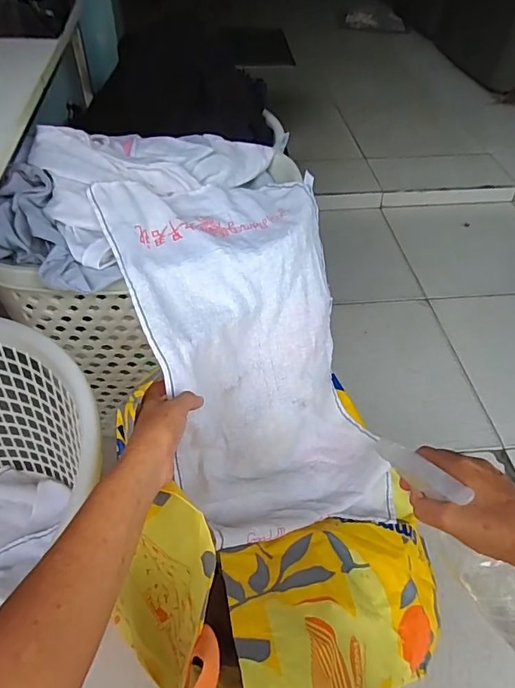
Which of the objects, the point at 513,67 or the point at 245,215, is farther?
the point at 513,67

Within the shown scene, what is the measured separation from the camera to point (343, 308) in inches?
42.01

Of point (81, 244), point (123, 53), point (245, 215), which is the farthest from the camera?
point (123, 53)

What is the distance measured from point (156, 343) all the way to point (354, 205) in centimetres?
103.6

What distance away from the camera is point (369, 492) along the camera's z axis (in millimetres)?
617

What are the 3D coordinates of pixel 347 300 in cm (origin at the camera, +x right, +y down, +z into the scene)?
(20.6, -10.0, 109.0)

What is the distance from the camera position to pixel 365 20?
89.20 inches

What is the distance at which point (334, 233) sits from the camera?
125.5cm

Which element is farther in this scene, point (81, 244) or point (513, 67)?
point (513, 67)

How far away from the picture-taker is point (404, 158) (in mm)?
1459

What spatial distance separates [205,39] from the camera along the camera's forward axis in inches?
30.67

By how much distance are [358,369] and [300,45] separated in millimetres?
1849

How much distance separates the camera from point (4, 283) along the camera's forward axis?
0.529m

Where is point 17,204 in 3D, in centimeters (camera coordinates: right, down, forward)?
(-28.5, -16.6, 55.7)

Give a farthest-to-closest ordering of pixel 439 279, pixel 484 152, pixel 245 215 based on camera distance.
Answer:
pixel 484 152 > pixel 439 279 > pixel 245 215

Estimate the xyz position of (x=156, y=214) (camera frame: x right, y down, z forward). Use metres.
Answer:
(-0.124, -0.158, 0.576)

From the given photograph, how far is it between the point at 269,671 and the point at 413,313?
85.3 cm

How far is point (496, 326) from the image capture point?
101.9 centimetres

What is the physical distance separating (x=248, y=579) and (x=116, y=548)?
17.3 centimetres

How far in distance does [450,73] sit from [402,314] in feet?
4.491

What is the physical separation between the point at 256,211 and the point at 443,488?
40.7 cm

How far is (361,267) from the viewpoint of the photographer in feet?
3.861
